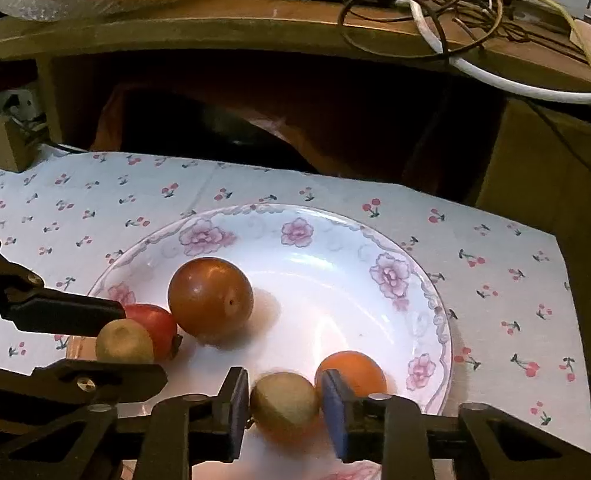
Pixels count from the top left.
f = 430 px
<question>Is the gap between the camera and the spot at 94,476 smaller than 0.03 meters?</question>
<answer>No</answer>
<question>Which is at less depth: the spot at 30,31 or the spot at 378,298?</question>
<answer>spot at 378,298</answer>
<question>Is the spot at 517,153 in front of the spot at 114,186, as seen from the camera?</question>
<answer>Yes</answer>
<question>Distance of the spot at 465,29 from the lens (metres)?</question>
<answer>0.267</answer>
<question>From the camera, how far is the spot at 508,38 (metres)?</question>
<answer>0.302</answer>
